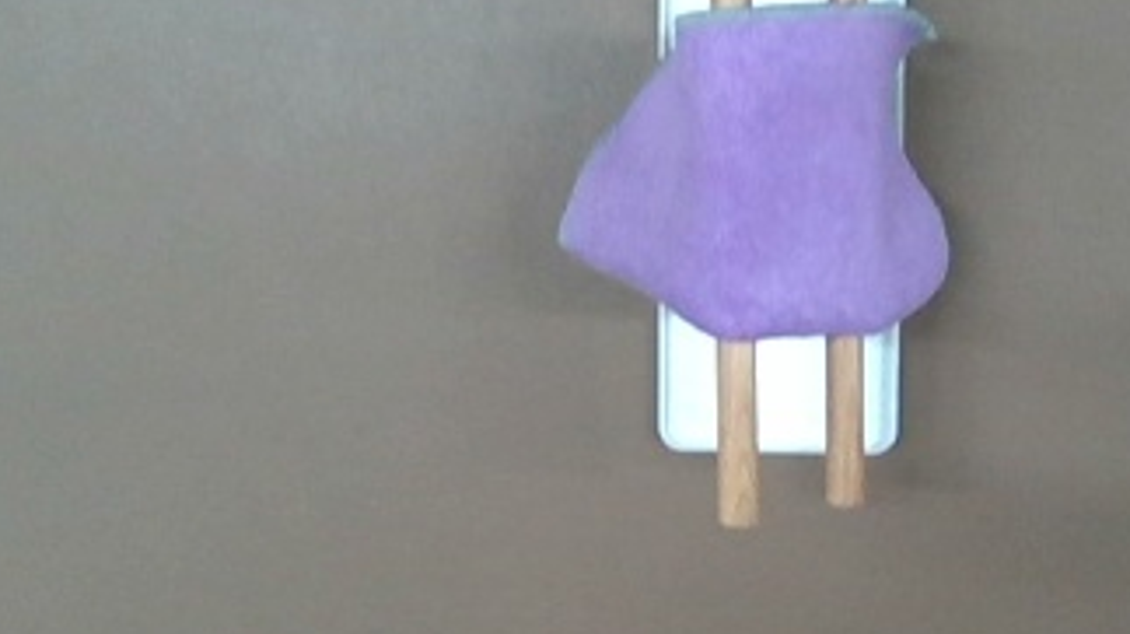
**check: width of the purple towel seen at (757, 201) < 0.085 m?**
No

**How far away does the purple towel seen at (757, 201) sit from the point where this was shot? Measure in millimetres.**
Estimated at 465 mm.

